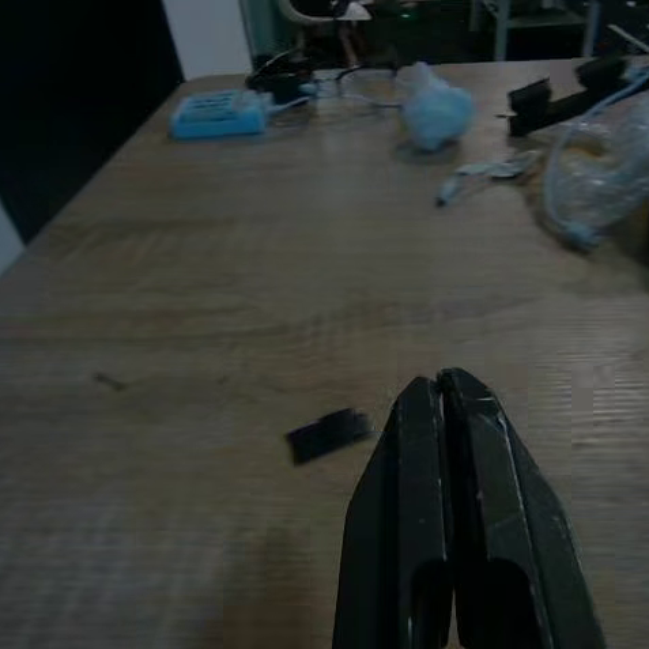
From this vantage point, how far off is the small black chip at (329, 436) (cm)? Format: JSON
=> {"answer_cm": 23.7}
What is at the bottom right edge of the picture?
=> It is the robot's gripper, with its two jaws close together.
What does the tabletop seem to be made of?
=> Wood or wood laminate
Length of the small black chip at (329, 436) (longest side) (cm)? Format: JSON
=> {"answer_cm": 3.6}
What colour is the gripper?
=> Black
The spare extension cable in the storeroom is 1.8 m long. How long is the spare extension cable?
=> 1.8 m
